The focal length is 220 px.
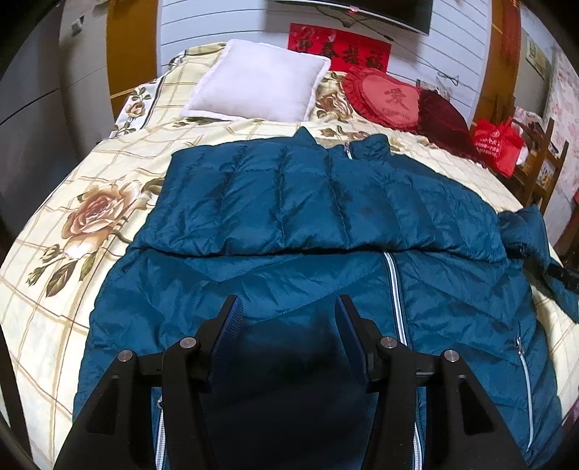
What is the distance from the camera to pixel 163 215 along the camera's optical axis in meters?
0.194

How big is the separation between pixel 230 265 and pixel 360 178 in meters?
0.179

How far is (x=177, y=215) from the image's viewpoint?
0.196m

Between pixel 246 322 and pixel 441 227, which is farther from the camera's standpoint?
pixel 441 227

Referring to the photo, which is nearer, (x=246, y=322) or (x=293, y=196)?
(x=246, y=322)

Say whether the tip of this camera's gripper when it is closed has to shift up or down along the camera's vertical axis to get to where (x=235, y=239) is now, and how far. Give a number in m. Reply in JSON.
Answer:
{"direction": "up", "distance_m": 0.037}

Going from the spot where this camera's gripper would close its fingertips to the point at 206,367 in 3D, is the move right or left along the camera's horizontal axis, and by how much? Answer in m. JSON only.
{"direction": "left", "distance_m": 0.029}

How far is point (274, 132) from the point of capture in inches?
18.91

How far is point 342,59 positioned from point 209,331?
1.125m

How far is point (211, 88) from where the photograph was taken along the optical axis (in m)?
0.518

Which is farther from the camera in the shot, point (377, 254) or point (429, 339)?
point (377, 254)

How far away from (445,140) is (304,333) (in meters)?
1.082

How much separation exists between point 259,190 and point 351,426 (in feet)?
0.731

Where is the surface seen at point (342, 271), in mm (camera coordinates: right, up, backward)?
(45, -25, -187)

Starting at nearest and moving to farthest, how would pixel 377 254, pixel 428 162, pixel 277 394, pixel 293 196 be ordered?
pixel 277 394, pixel 377 254, pixel 293 196, pixel 428 162

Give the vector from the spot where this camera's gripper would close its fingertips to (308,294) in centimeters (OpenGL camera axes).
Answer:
(1.5, -0.6, -3.9)

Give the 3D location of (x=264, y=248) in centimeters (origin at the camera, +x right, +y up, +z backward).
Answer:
(-2.2, -0.5, -18.8)

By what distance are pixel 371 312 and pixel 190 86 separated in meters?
0.831

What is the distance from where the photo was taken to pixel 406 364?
61 mm

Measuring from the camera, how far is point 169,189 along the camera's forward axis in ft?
0.731

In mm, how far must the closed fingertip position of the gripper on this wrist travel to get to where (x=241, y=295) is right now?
50

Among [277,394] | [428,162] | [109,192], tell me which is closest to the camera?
[277,394]

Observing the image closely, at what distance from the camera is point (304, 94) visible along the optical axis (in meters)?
0.583

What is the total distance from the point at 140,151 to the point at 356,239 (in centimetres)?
48.6

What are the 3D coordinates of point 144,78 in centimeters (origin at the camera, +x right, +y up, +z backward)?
(-71.1, 80.1, -68.4)

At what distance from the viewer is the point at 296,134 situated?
388 millimetres

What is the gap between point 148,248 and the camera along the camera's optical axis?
177 mm
